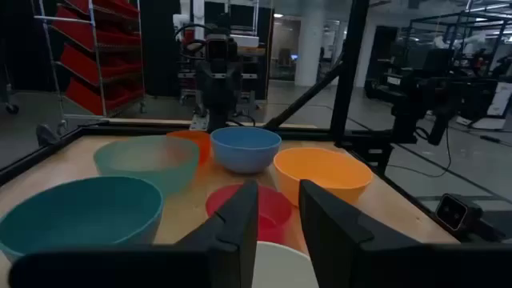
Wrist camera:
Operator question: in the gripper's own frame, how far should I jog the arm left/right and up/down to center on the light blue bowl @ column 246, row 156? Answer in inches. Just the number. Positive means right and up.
-1.3, -5.2
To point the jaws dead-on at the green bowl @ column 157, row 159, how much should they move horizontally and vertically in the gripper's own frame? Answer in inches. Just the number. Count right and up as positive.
-8.1, -5.5
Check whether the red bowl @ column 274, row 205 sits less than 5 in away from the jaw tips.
Nope
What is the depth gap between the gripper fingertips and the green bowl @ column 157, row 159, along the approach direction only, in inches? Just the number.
14.3
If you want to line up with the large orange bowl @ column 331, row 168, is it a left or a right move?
right
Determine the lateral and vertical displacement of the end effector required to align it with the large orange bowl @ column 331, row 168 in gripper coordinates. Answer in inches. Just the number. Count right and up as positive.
5.3, -6.3
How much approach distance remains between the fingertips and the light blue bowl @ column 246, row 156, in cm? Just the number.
36.3
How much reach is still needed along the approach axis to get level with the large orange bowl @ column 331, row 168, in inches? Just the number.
14.6
